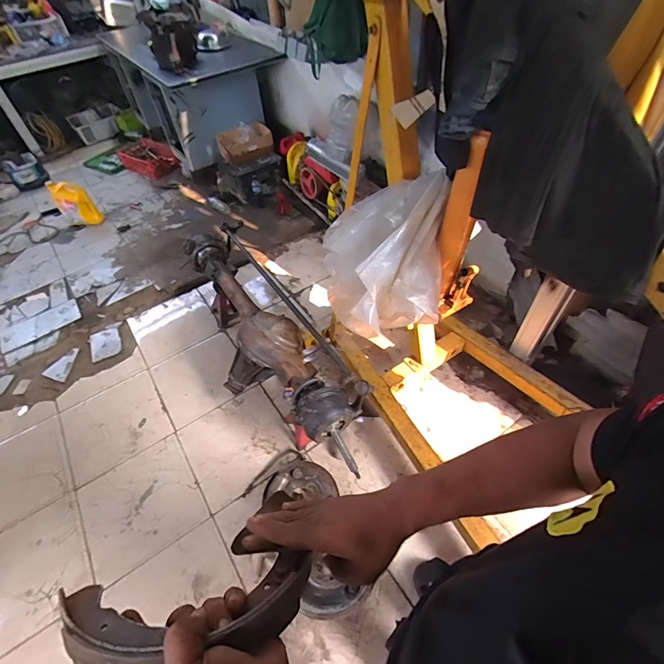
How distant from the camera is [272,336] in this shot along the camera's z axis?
4.555 feet

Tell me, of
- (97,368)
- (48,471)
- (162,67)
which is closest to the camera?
(48,471)

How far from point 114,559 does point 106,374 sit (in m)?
0.861

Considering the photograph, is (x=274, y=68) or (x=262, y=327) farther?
(x=274, y=68)

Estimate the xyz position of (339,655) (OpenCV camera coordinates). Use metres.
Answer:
(0.023, 0.949, 1.097)

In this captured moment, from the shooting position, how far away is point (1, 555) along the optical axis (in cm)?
133.1

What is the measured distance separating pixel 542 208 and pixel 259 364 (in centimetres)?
102.5

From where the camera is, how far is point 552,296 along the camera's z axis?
1.248 metres

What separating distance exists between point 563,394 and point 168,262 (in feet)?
7.131

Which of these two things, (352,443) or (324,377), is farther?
(324,377)

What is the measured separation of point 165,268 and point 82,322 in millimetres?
537

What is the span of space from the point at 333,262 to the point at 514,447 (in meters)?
0.810

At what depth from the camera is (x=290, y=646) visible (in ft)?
3.607

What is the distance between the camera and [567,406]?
135.3cm

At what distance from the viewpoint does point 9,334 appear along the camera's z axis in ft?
6.641

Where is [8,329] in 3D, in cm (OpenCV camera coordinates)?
(-176.7, -1.5, 204.7)

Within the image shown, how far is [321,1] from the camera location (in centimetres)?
165.1

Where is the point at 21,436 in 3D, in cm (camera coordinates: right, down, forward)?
(-135.3, 45.8, 163.2)

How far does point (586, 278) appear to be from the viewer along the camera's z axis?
0.778 m

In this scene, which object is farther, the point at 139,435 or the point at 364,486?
the point at 139,435

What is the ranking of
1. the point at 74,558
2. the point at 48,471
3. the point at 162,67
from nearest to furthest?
the point at 74,558 < the point at 48,471 < the point at 162,67

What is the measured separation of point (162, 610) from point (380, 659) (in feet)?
2.210

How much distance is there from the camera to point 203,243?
185.1cm
